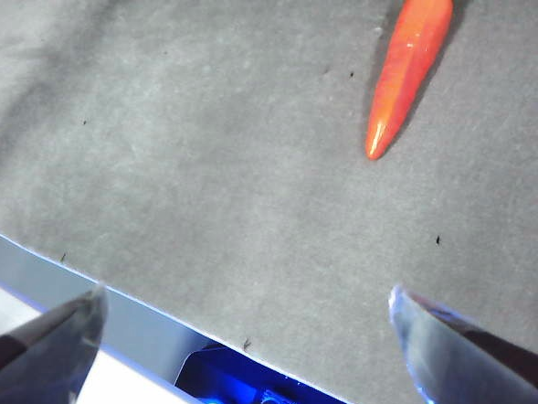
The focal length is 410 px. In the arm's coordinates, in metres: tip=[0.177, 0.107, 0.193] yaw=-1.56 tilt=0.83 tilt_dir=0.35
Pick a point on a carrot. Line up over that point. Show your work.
Carrot: pixel (423, 22)
Spot straight below the gripper: (338, 352)
Offset right in the image ~ 0.088 m
Offset up in the image ~ 0.235 m
Image right, in the arm's axes = (cos(yaw), sin(yaw)) = (cos(-1.56), sin(-1.56)) = (0.011, -1.000)
Image up, in the arm's axes = (-sin(yaw), cos(yaw)) = (1.000, 0.011)
Move = offset right * image right + offset up * image up = 0.088 * (0.011, -1.000) + 0.235 * (1.000, 0.011) = (0.236, -0.085) m
Goal = tip + move = (0.177, 0.107) + (0.236, -0.085) = (0.413, 0.022) m
Distance to move = sqrt(0.236**2 + (-0.085)**2) = 0.251 m
Lined up before moving (within 0.02 m)? 0.251 >= 0.02, so no
